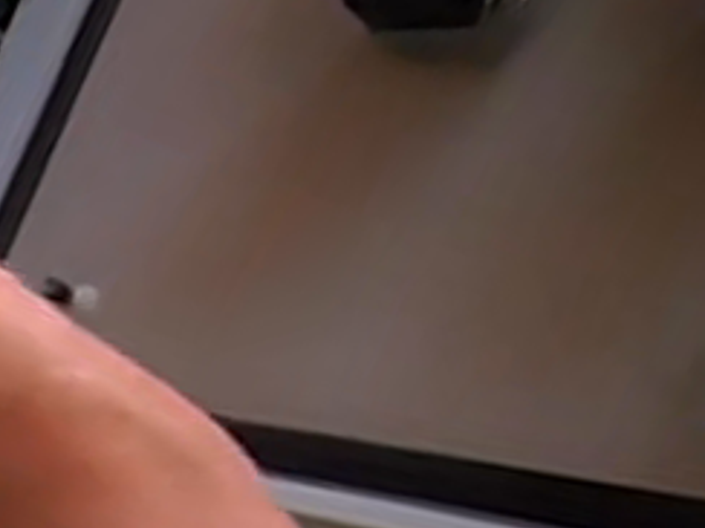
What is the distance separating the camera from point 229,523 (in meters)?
0.212

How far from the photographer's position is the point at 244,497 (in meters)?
0.216

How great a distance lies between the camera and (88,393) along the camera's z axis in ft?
0.702

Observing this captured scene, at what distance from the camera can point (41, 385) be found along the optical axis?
0.213 meters

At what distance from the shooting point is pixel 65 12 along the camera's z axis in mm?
580

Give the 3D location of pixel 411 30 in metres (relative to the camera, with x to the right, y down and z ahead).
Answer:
(0.013, -0.051, 0.375)

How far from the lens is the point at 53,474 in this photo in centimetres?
21.0

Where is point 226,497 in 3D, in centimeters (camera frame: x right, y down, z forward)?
(-1.6, 3.0, 21.4)

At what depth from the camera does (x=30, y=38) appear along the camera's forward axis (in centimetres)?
59.8

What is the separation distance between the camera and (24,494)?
20.9 centimetres

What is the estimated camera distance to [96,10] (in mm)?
567

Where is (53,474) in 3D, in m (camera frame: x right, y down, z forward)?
(-0.037, 0.026, 0.210)
